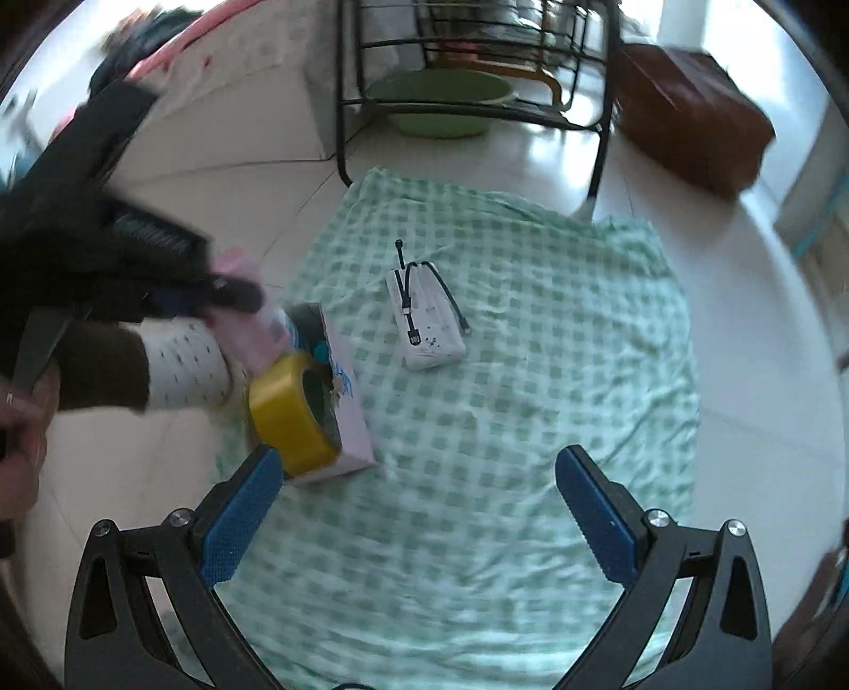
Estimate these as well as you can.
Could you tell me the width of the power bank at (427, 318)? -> Looks like 7.9 cm.
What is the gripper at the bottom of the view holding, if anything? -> Nothing, its jaws are empty.
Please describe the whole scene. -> A green and white checked cloth is spread on a pale tiled floor, with a white device and a short black cable lying on it. To the left, a small open box has a yellow roll of tape and other items in it, and a second dark gripper reaches in near a pink item. A black metal rack, a green basin and a brown bag are in the background.
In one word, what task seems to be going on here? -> Tidying
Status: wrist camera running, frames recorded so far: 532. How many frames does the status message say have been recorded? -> The status message says 532 frames have been recorded.
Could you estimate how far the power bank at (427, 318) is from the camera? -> Roughly 45.5 cm.
